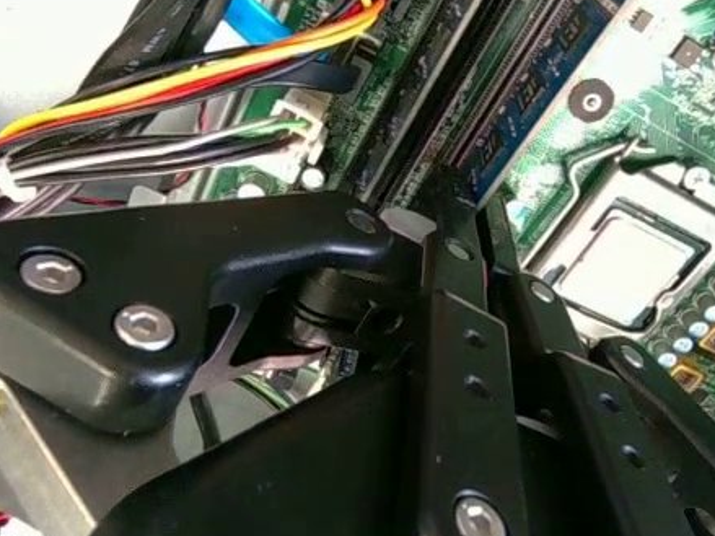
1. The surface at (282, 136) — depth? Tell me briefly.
Around 149 mm.
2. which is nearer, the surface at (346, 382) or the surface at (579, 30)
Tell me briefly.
It looks like the surface at (346, 382) is nearer.
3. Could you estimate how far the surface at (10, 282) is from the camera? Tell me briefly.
Somewhere near 74 mm.
